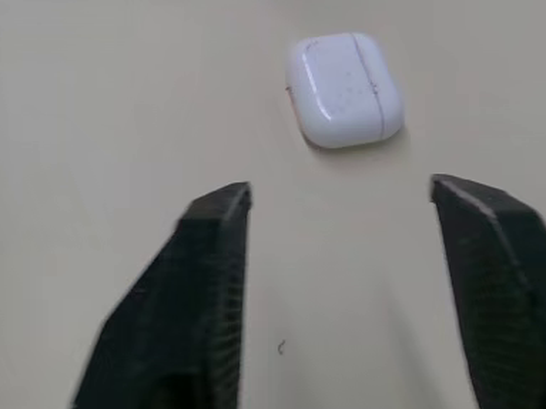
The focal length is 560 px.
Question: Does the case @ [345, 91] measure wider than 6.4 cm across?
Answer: No

